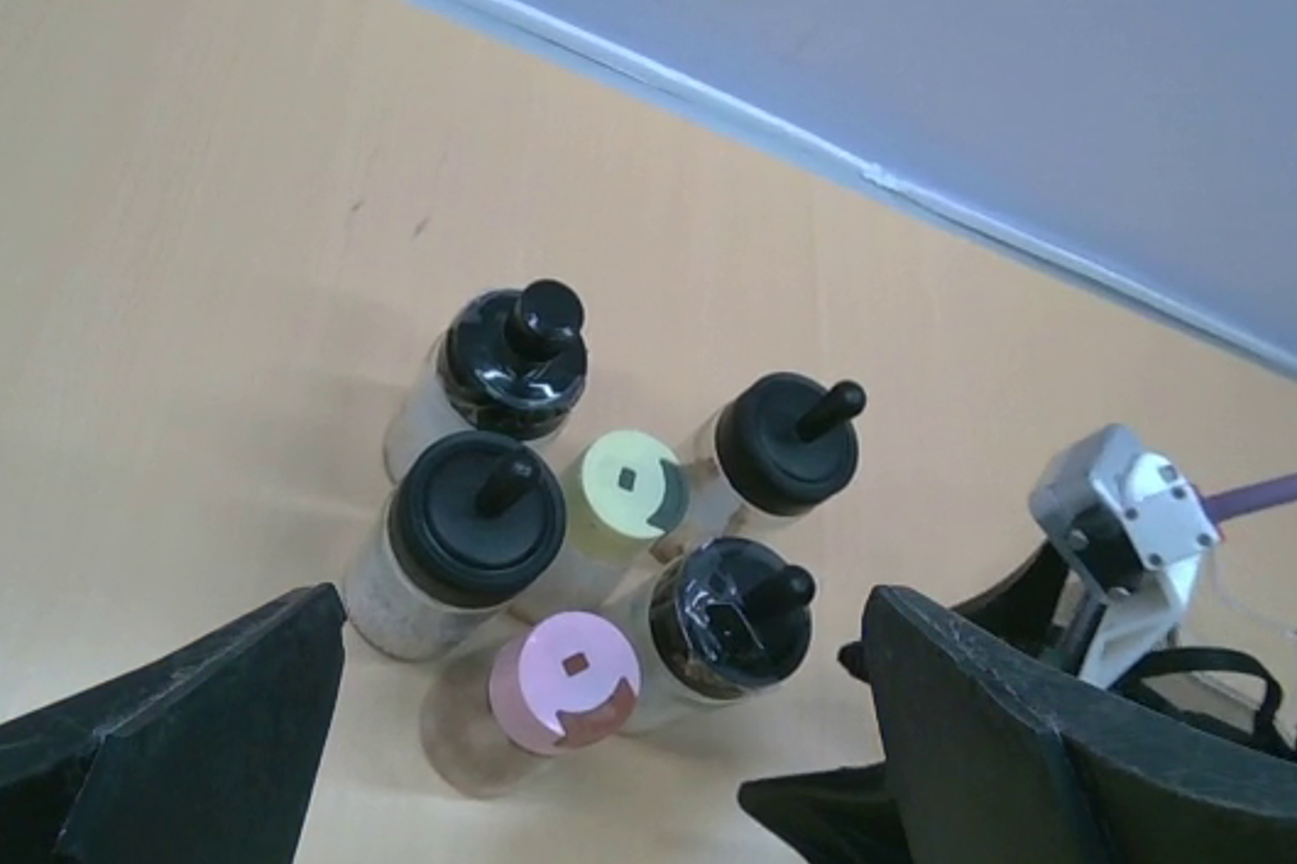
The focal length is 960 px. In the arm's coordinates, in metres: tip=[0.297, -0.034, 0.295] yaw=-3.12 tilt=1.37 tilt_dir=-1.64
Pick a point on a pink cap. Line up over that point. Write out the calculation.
Pink cap: pixel (566, 681)
Where the gripper would land: (327, 829)
Offset right in the picture ~ 0.060 m
Offset up in the picture ~ 0.040 m
Picture right, in the arm's axes = (cos(yaw), sin(yaw)) = (cos(-3.12), sin(-3.12)) = (-1.000, -0.022)
Picture up, in the arm's axes = (-sin(yaw), cos(yaw)) = (0.022, -1.000)
Move = offset right * picture right + offset up * picture up = 0.060 * (-1.000, -0.022) + 0.040 * (0.022, -1.000) = (-0.059, -0.041) m
Target = tip + move = (0.297, -0.034) + (-0.059, -0.041) = (0.238, -0.075) m
Distance to move = sqrt((-0.059)**2 + (-0.041)**2) = 0.072 m
Lined up before the move (within 0.02 m)? 0.072 >= 0.02, so no
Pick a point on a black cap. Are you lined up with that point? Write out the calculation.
Black cap: pixel (478, 520)
Where the gripper would land: (327, 829)
Offset right in the picture ~ 0.022 m
Offset up in the picture ~ 0.092 m
Picture right, in the arm's axes = (cos(yaw), sin(yaw)) = (cos(-3.12), sin(-3.12)) = (-1.000, -0.022)
Picture up, in the arm's axes = (-sin(yaw), cos(yaw)) = (0.022, -1.000)
Move = offset right * picture right + offset up * picture up = 0.022 * (-1.000, -0.022) + 0.092 * (0.022, -1.000) = (-0.020, -0.092) m
Target = tip + move = (0.297, -0.034) + (-0.020, -0.092) = (0.277, -0.126) m
Distance to move = sqrt((-0.020)**2 + (-0.092)**2) = 0.094 m
Lined up (within 0.02 m)? 0.094 >= 0.02, so no
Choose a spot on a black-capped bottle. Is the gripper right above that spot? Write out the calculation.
Black-capped bottle: pixel (505, 368)
Where the gripper would land: (327, 829)
Offset right in the picture ~ 0.026 m
Offset up in the picture ~ 0.152 m
Picture right, in the arm's axes = (cos(yaw), sin(yaw)) = (cos(-3.12), sin(-3.12)) = (-1.000, -0.022)
Picture up, in the arm's axes = (-sin(yaw), cos(yaw)) = (0.022, -1.000)
Move = offset right * picture right + offset up * picture up = 0.026 * (-1.000, -0.022) + 0.152 * (0.022, -1.000) = (-0.023, -0.153) m
Target = tip + move = (0.297, -0.034) + (-0.023, -0.153) = (0.274, -0.187) m
Distance to move = sqrt((-0.023)**2 + (-0.153)**2) = 0.155 m
Lined up (within 0.02 m)? 0.155 >= 0.02, so no
